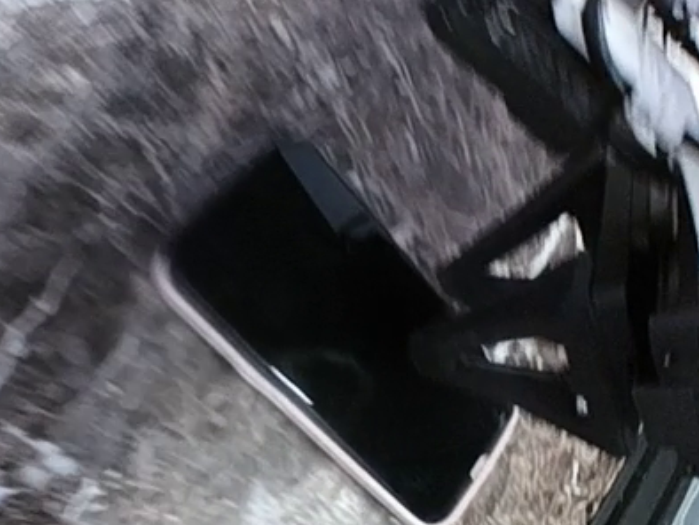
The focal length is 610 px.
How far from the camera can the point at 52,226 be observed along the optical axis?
7.72 inches

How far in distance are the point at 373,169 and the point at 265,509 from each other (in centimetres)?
14.7

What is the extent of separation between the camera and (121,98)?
0.723 feet

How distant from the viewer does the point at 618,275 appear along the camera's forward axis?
0.456ft

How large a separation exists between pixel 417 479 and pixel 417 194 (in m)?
0.123

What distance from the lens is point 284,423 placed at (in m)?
0.214

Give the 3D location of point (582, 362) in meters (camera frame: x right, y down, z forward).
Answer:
(0.060, 0.025, 0.148)

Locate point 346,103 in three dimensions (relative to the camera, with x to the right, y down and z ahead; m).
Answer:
(-0.001, -0.071, 0.267)

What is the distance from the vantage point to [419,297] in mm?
240

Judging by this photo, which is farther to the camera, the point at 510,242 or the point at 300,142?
the point at 300,142

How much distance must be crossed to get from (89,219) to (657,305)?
0.597 feet

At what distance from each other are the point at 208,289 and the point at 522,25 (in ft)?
0.420

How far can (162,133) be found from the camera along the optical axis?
22.4 cm

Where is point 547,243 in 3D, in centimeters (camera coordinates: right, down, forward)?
(10.0, -1.1, 29.9)

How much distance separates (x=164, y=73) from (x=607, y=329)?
190 millimetres

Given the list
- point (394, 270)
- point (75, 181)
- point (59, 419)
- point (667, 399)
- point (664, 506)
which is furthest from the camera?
point (664, 506)

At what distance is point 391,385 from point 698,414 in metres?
0.118

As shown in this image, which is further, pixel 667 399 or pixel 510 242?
pixel 510 242

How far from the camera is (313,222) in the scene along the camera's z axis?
0.743 ft

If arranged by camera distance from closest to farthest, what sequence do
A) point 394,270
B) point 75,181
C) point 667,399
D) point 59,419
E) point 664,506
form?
point 667,399 → point 59,419 → point 75,181 → point 394,270 → point 664,506

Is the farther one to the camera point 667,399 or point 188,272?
point 188,272

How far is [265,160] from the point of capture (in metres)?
0.224

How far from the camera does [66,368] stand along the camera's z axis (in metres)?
0.186
